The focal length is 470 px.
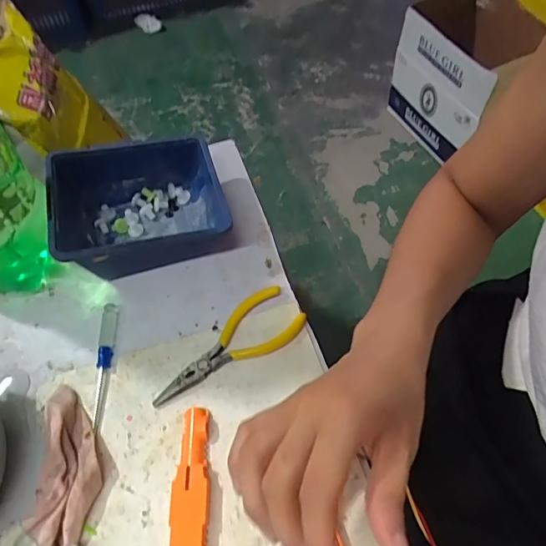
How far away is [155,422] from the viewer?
33.7 cm

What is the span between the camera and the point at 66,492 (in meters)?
0.300

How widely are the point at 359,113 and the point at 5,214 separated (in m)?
1.259

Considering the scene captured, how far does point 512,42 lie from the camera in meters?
1.059

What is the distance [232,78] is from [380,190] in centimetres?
59.4

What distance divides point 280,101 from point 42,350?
1230 millimetres

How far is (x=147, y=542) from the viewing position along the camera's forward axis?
0.971ft

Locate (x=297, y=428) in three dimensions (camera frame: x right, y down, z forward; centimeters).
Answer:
(1.2, 7.8, 23.5)

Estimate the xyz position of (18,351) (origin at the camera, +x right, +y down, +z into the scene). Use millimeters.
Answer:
(-204, 63, 375)

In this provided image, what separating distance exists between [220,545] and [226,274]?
0.205 m

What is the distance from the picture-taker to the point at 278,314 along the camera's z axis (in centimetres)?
37.6

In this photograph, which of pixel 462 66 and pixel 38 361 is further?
pixel 462 66

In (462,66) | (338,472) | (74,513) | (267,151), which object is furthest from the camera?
(267,151)

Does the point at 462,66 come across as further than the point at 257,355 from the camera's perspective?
Yes

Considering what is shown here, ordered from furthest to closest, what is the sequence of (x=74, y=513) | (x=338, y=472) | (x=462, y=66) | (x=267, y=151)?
(x=267, y=151)
(x=462, y=66)
(x=74, y=513)
(x=338, y=472)

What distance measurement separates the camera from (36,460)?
322mm

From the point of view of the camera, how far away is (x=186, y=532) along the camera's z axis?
0.285 meters

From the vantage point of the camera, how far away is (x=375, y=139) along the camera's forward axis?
1.380 m

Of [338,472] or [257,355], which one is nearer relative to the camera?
[338,472]

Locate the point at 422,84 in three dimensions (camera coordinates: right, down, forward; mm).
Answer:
(391, -492, 1218)

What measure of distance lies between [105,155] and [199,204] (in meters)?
0.092

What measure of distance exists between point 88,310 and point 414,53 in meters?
1.122

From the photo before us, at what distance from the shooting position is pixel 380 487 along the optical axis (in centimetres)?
22.7
